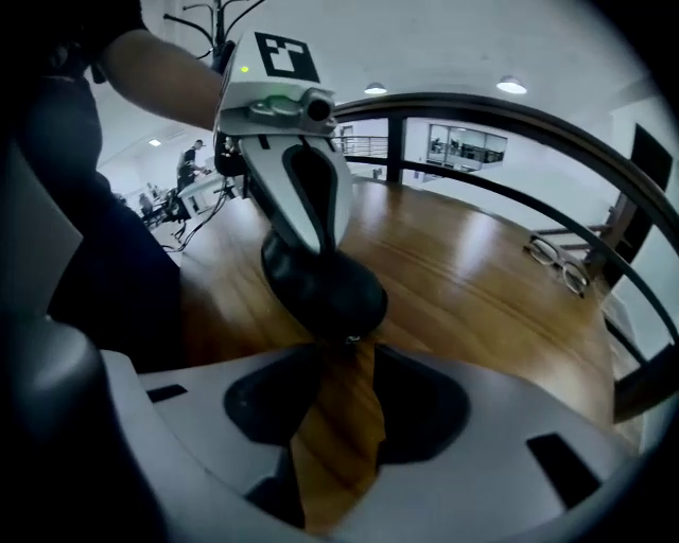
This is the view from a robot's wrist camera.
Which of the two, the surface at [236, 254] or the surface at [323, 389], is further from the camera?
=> The surface at [236, 254]
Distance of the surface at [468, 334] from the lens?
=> Around 11.8 cm
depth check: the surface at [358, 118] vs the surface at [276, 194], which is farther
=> The surface at [358, 118]
